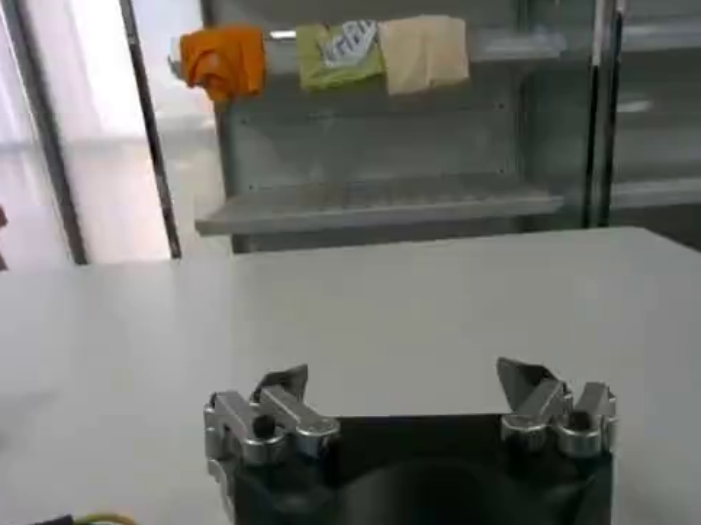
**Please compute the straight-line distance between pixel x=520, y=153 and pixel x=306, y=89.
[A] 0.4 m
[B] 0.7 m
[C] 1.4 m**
B

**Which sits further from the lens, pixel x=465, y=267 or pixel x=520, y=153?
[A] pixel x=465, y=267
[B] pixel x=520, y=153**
B

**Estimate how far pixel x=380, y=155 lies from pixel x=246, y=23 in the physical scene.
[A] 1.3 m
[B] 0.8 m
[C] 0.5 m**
C

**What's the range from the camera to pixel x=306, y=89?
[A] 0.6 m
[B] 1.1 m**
B

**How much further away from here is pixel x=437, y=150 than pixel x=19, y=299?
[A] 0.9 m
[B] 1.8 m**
A

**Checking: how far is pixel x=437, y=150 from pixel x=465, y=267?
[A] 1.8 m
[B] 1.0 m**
B

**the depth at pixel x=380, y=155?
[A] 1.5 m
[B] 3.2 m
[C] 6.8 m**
A

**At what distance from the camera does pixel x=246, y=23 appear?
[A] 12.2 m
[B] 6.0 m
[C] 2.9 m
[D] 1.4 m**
D

